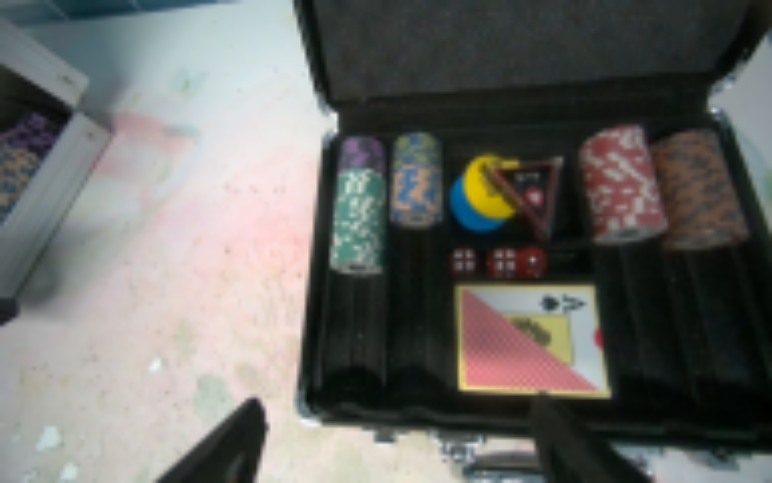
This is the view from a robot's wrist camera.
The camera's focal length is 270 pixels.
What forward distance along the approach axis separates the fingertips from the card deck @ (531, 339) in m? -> 0.07 m
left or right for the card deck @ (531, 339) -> right
